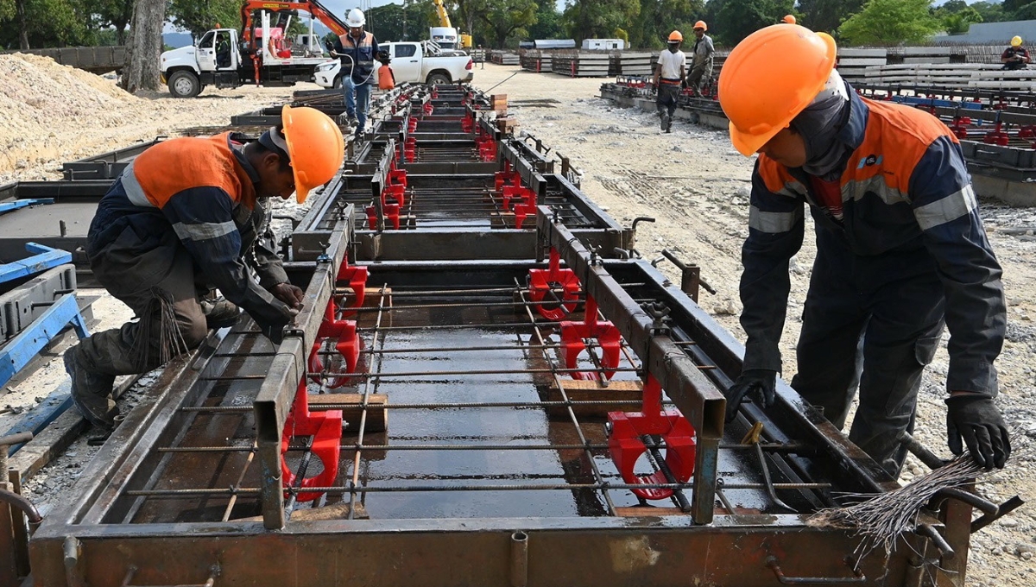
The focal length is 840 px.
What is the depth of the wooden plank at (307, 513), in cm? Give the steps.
Edge pixels: (229, 521), (368, 516)
Actual size ≈ 40.0 cm
Size in pixels = √((368 − 229)² + (521 − 516)²) = 139 px
Distance from the camera = focal length × actual size / size in pixels = 840 × 40.0 / 139 = 241.7 cm
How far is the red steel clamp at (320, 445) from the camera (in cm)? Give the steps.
Edge pixels: (307, 392), (296, 498)
Actual size ≈ 33.8 cm
Size in pixels = √((307 − 296)² + (498 − 392)²) = 107 px
Distance from the camera = focal length × actual size / size in pixels = 840 × 33.8 / 107 = 265.3 cm
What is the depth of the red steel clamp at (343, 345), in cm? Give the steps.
Edge pixels: (333, 299), (334, 388)
Actual size ≈ 38.2 cm
Size in pixels = √((334 − 333)² + (388 − 299)²) = 89 px
Distance from the camera = focal length × actual size / size in pixels = 840 × 38.2 / 89 = 360.5 cm
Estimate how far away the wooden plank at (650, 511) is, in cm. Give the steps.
Edge pixels: (615, 512), (684, 512)
Actual size ≈ 20.7 cm
Size in pixels = 684 − 615 = 69 px
Distance from the camera = focal length × actual size / size in pixels = 840 × 20.7 / 69 = 252.0 cm
